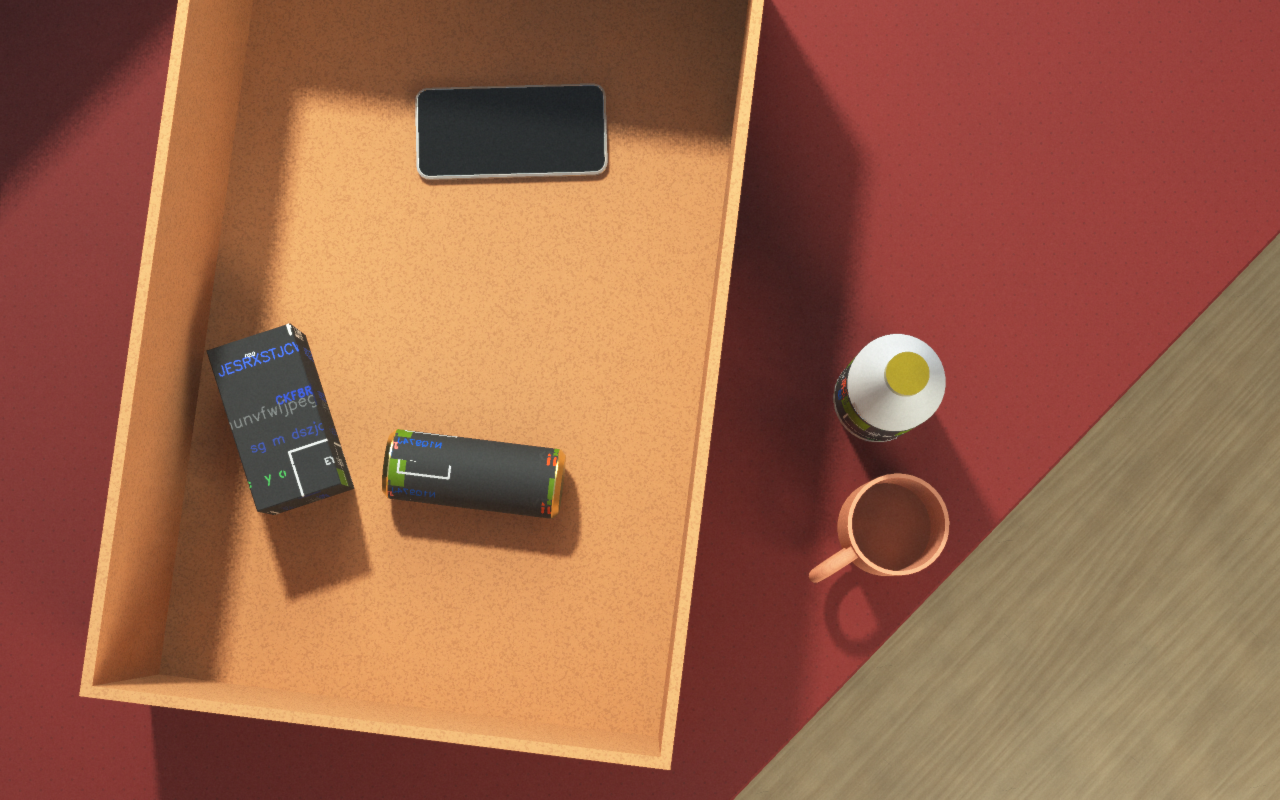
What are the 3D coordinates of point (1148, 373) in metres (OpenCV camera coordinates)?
(0.573, -0.030, 2.634)

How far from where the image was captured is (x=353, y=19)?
1.83 meters

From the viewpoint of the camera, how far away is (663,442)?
180.1 cm

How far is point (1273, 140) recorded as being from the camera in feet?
5.98

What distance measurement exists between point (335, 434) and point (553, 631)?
0.23m

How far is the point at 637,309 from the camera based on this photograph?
1809 mm

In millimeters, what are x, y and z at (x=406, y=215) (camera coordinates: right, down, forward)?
(-181, -143, 1815)

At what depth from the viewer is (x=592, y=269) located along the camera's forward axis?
5.944ft

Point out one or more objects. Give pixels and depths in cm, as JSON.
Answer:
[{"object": "box", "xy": [280, 419], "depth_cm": 172.1}, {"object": "mug", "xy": [889, 528], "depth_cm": 179.4}]

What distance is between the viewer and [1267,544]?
8.590ft

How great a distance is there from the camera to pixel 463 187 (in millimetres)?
1817

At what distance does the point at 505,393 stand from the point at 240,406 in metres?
0.21

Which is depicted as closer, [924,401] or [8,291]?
[924,401]

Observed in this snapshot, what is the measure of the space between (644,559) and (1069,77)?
50.1 cm

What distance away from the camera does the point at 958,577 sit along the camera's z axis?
2616mm

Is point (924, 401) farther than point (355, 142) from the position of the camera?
No

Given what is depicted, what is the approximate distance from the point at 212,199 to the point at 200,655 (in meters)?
0.35
